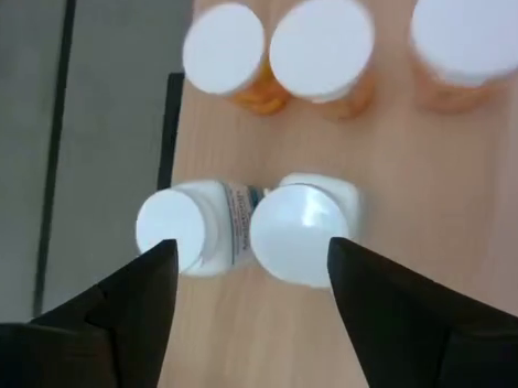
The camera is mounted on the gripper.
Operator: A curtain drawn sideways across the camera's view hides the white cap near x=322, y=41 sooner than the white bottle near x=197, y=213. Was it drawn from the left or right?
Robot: Right.
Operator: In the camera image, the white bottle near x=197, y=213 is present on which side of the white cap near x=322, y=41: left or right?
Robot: Left.
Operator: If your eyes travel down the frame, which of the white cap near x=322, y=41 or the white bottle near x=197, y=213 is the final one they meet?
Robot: The white bottle.
